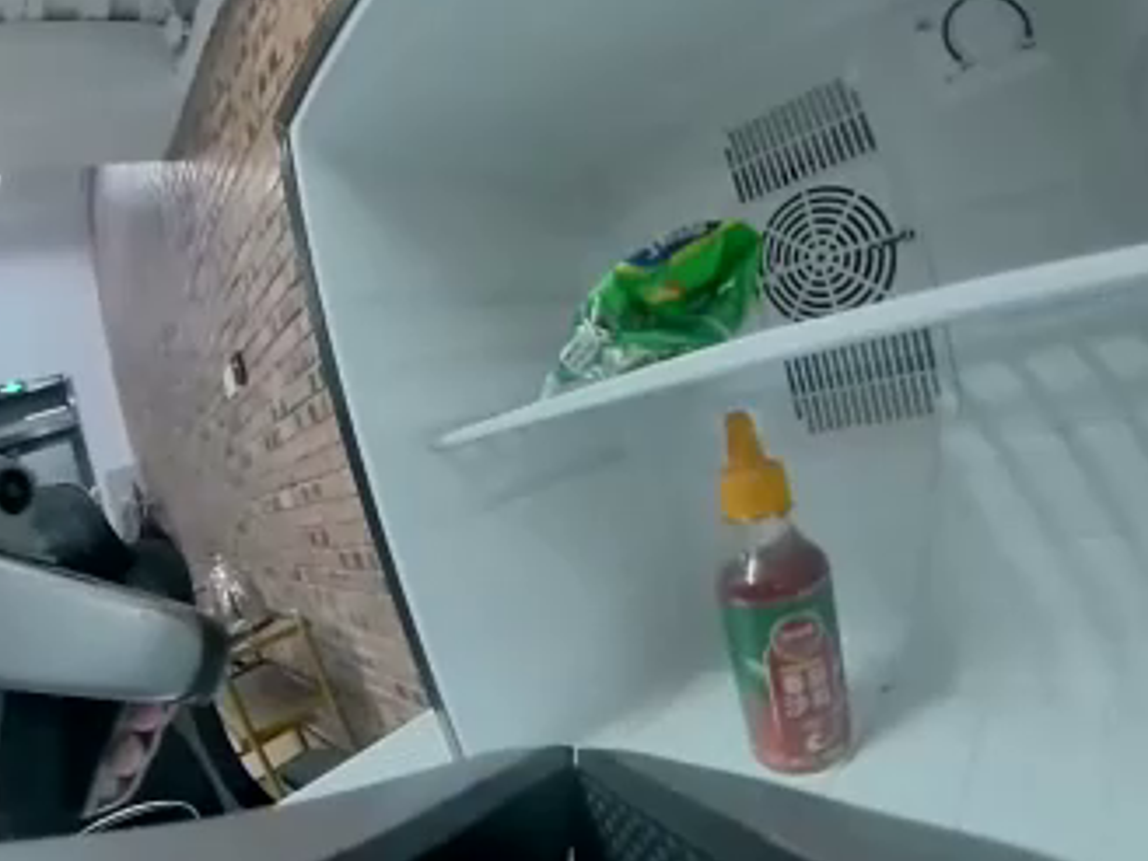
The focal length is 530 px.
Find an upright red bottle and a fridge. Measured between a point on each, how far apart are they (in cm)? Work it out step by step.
Upright red bottle: at (789, 628), depth ≈ 22.3 cm
Fridge: at (523, 47), depth ≈ 22.1 cm
Offset across the image ≈ 31.0 cm
Depth offset = 22.3 - 22.1 = 0.2 cm
Total distance = sqrt(offset across the image^2 + depth offset^2) = sqrt(31.0^2 + 0.2^2) = 31.0 cm
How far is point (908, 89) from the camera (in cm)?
21.5
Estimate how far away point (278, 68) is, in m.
0.882
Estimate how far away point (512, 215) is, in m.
0.339
